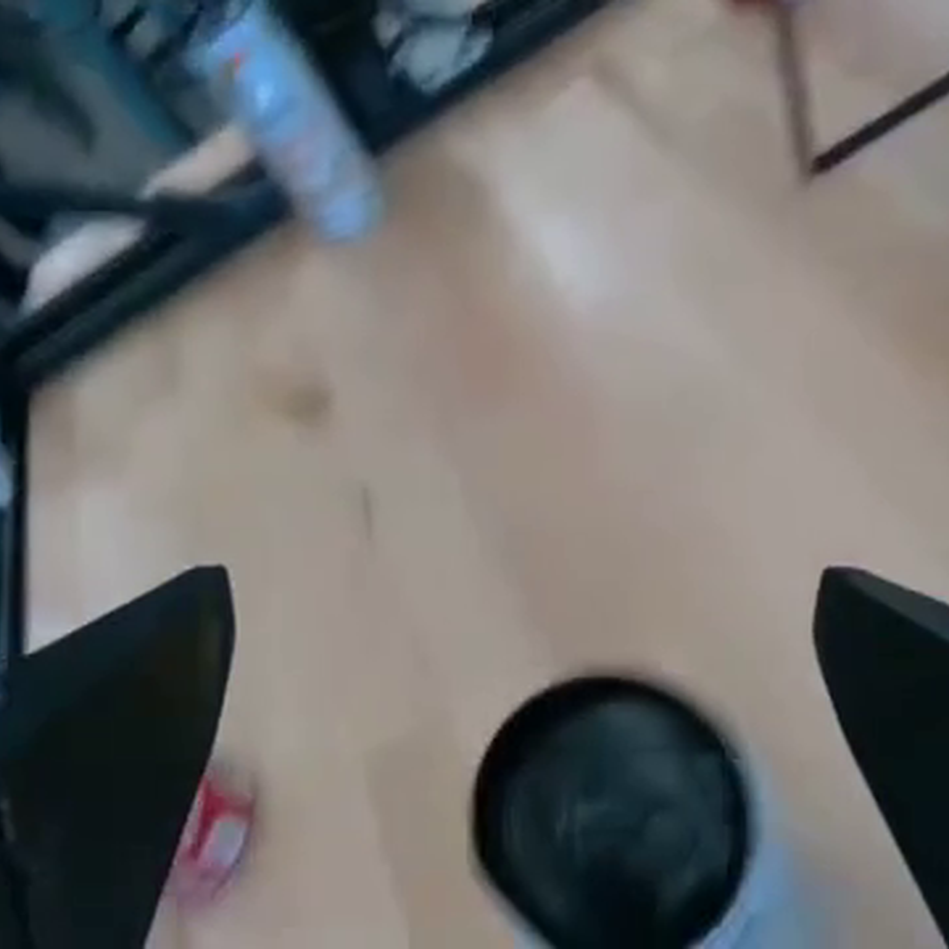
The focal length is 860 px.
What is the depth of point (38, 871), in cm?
6.4
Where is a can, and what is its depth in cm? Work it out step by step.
Position in the image: (249, 61)
Opposite edges: (253, 143), (324, 89)
Apparent size = sqrt((324 - 253)^2 + (143 - 89)^2) = 89 px
Real size ≈ 5.3 cm
Depth = focal length * real size / apparent size = 860 * 5.3 / 89 = 51.2 cm
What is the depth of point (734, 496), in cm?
35.6
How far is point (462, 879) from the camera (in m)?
0.32
